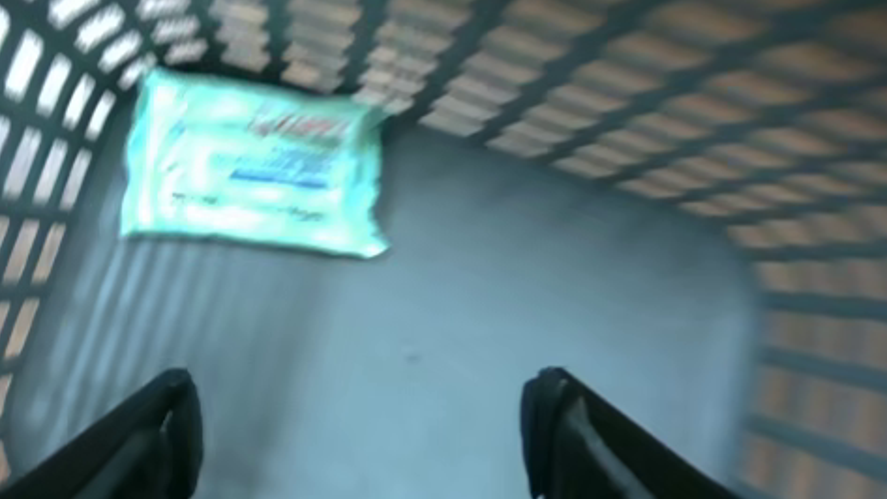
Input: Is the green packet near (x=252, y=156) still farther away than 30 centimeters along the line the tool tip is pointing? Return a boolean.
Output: false
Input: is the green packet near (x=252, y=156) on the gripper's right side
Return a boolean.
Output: false
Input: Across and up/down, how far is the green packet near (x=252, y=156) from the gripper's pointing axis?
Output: left by 5.4 centimeters / down by 4.2 centimeters
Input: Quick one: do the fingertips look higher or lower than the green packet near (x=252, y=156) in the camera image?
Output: lower
